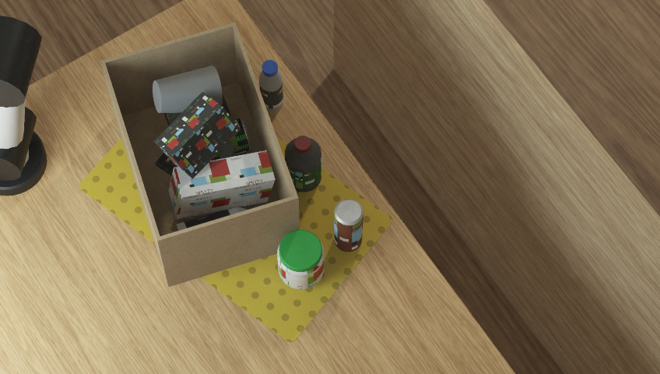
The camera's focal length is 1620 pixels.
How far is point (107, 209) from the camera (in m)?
3.102
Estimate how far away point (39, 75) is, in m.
3.996
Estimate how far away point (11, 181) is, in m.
3.090
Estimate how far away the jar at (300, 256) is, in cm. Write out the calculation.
Actual size ≈ 11.3 cm
Edges: (300, 230), (300, 288)
Apparent size = 288 - 230 = 58 px
Distance = focal length · actual size / apparent size = 1620 · 11.3 / 58 = 315.6 cm
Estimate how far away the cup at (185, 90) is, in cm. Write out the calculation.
Actual size ≈ 12.3 cm
Edges: (154, 97), (220, 84)
Apparent size = √((220 - 154)² + (97 - 84)²) = 67 px
Distance = focal length · actual size / apparent size = 1620 · 12.3 / 67 = 297.4 cm
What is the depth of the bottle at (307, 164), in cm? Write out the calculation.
Actual size ≈ 6.4 cm
Edges: (286, 164), (321, 164)
Apparent size = 321 - 286 = 35 px
Distance = focal length · actual size / apparent size = 1620 · 6.4 / 35 = 296.2 cm
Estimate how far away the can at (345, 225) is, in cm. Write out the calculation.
Actual size ≈ 5.1 cm
Edges: (334, 225), (362, 225)
Apparent size = 362 - 334 = 28 px
Distance = focal length · actual size / apparent size = 1620 · 5.1 / 28 = 295.1 cm
